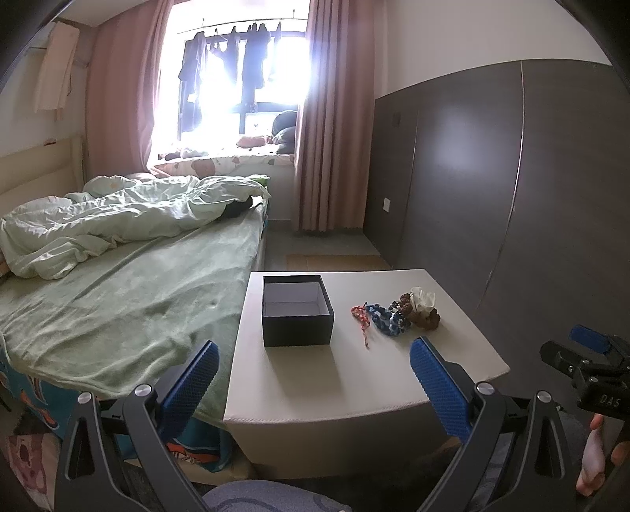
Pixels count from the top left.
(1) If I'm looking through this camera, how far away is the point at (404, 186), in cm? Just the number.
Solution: 130.8
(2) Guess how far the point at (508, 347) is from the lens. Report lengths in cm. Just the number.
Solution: 58.0
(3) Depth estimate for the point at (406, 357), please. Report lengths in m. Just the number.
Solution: 0.337
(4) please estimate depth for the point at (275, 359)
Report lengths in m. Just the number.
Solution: 0.328
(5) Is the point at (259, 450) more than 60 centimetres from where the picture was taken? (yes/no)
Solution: No
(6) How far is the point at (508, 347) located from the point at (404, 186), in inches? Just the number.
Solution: 41.4
